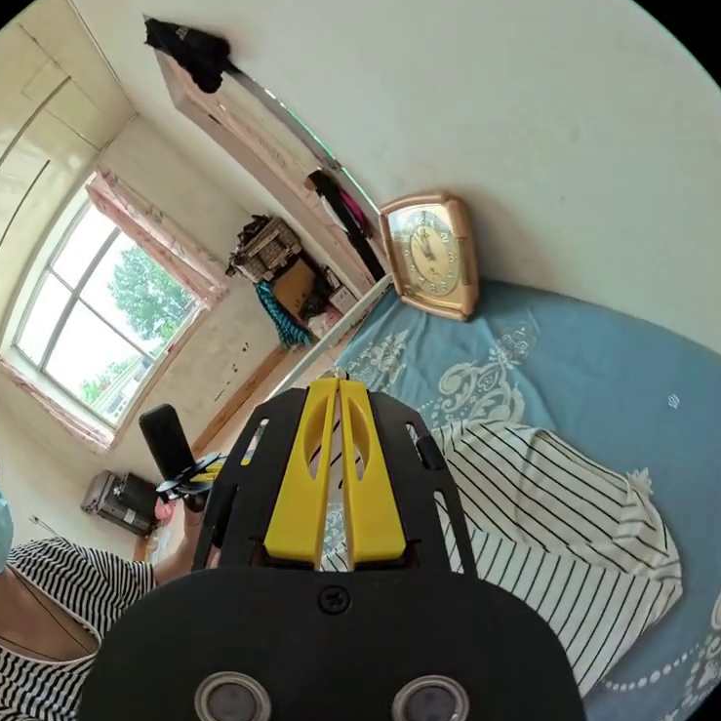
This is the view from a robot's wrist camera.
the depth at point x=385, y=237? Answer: 43.8 in
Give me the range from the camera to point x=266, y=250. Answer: 96.4 in
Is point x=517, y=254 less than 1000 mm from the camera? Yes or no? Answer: yes
